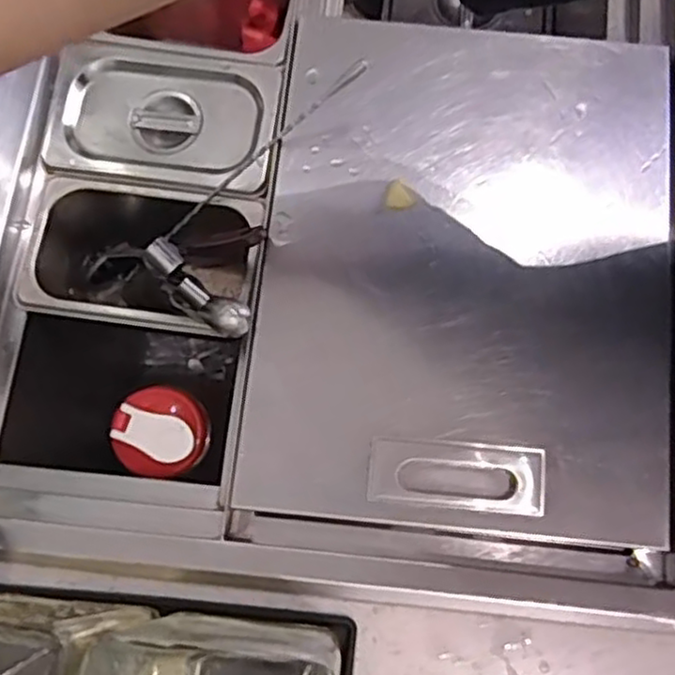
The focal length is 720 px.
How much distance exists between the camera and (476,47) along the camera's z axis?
1.711ft

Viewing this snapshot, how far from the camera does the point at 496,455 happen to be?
1.448 ft

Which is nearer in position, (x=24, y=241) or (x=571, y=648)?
(x=571, y=648)

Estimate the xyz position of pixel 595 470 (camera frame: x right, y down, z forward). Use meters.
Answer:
(0.159, 0.083, 0.433)

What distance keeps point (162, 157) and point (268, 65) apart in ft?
0.341

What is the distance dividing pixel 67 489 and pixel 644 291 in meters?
0.401

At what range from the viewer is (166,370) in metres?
0.755

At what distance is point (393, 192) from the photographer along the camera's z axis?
48.8 centimetres

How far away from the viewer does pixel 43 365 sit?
69.2 centimetres

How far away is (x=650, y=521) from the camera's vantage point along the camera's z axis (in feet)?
1.389

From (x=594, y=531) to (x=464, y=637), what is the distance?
10.3 cm

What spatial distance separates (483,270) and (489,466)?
0.424ft

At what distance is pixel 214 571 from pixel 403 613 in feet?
0.377

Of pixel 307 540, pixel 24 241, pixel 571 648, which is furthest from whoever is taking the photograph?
pixel 24 241

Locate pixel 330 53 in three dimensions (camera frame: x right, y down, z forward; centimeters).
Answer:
(-0.4, -19.8, 52.1)

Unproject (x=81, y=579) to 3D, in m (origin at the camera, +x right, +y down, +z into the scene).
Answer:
(-0.152, 0.144, 0.423)

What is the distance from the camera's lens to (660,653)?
0.401 m

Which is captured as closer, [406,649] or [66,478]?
[406,649]

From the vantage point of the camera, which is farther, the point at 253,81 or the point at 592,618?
the point at 253,81

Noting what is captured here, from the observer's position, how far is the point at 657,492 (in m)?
0.427

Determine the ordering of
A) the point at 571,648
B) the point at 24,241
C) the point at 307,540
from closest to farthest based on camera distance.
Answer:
the point at 571,648 < the point at 307,540 < the point at 24,241

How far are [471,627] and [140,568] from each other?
0.199 metres

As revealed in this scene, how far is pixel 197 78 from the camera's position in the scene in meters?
0.558
